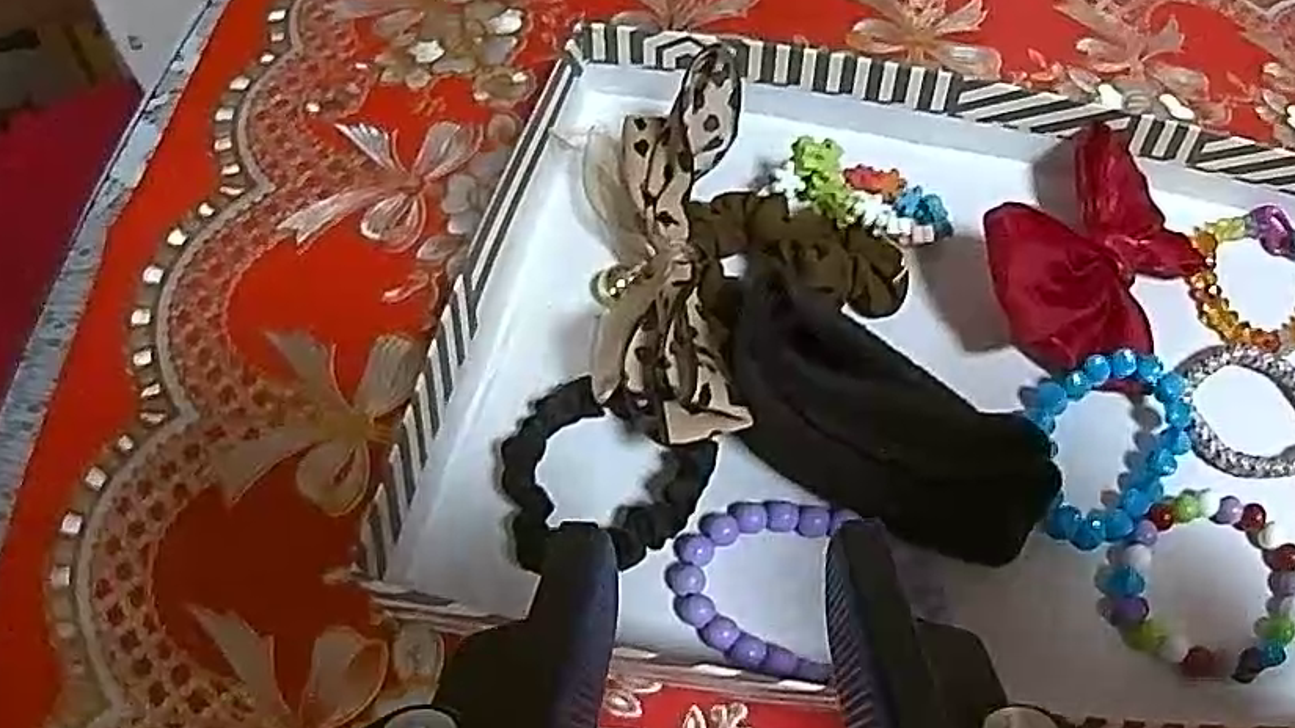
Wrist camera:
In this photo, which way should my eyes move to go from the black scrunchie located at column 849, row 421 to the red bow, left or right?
Right.
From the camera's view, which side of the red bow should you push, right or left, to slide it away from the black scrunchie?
Left.
